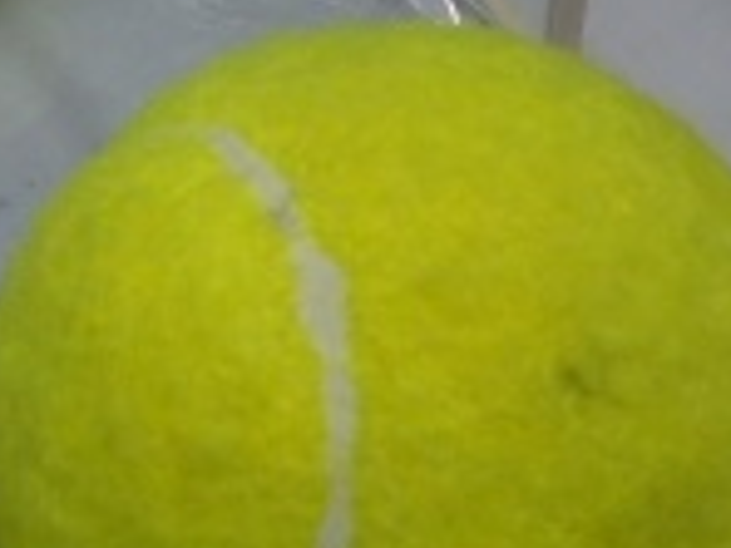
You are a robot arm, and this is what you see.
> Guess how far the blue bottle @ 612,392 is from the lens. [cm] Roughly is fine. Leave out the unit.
no blue bottle in this image
> What's the distance from my viewpoint to the held tennis ball @ 402,456 in cm? Roughly is fine. Leave out the unit.
6
> Any idea how far the spot at 145,278 is from the spot at 41,422 in cm? Roughly is fine. Leave out the unit.
1
